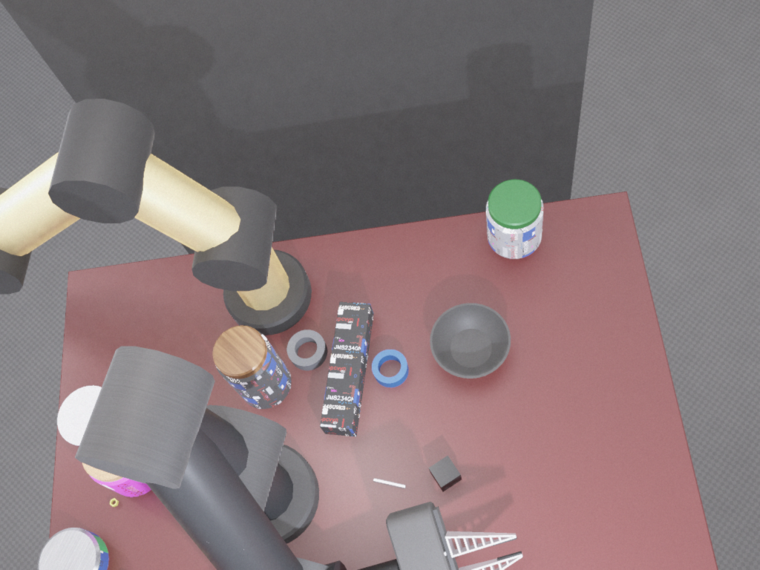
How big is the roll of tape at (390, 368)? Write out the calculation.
Actual span: about 5.3 cm
Edge pixels: (384, 350), (396, 386)
Apparent span = sqrt((396 - 384)^2 + (386 - 350)^2) = 38 px
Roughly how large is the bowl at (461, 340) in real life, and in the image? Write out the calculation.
Actual span: about 10.8 cm
Edge pixels: (430, 340), (510, 340)
Apparent span = 510 - 430 = 80 px
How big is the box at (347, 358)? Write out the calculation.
Actual span: about 18.5 cm
Edge pixels: (337, 434), (356, 303)
Apparent span = sqrt((356 - 337)^2 + (434 - 303)^2) = 132 px
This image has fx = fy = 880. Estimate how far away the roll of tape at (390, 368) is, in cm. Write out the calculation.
Depth = focal length * actual span / apparent span = 880 * 5.3 / 38 = 122.7 cm
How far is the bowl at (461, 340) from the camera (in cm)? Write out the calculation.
Depth = focal length * actual span / apparent span = 880 * 10.8 / 80 = 118.8 cm
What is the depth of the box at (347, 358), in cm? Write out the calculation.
Depth = focal length * actual span / apparent span = 880 * 18.5 / 132 = 123.3 cm
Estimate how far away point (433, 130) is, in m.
1.67
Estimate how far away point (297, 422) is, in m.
1.21
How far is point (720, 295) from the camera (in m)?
2.08
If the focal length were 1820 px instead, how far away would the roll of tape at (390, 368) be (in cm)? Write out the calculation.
Depth = focal length * actual span / apparent span = 1820 * 5.3 / 38 = 253.8 cm
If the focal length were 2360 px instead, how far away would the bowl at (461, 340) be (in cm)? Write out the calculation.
Depth = focal length * actual span / apparent span = 2360 * 10.8 / 80 = 318.6 cm
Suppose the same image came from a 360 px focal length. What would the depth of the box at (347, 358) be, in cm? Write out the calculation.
Depth = focal length * actual span / apparent span = 360 * 18.5 / 132 = 50.5 cm
